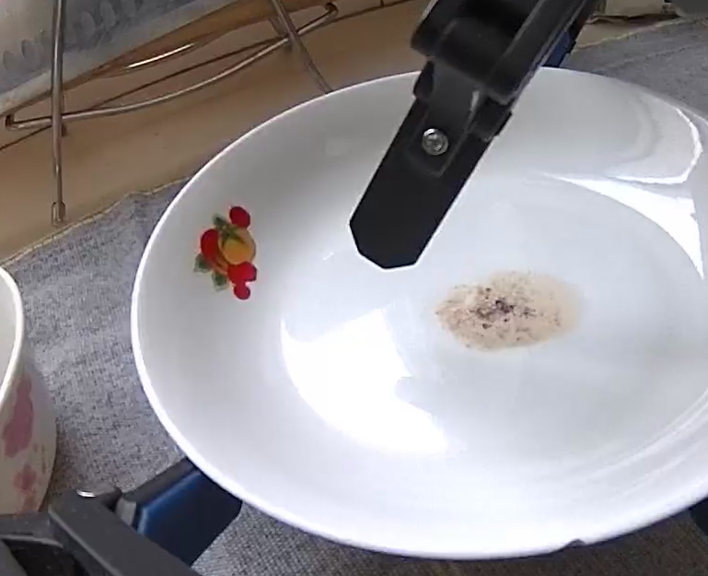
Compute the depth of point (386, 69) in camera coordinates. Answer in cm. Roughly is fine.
36 cm

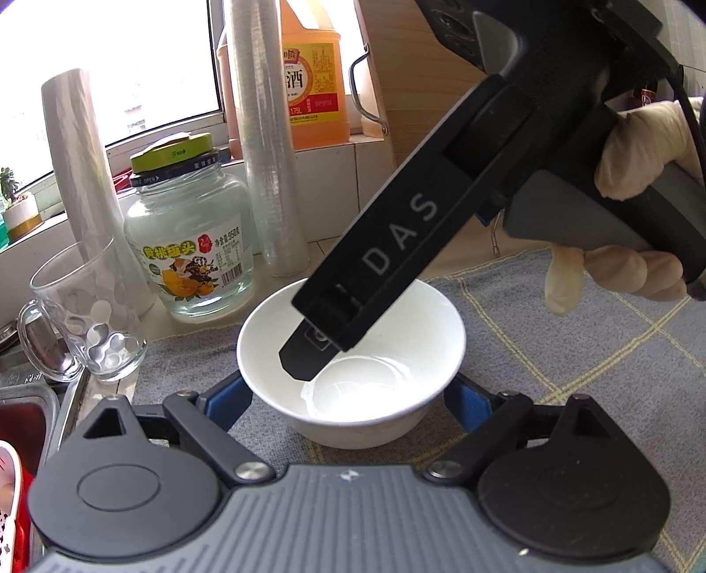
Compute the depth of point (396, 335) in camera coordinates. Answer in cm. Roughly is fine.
20 cm

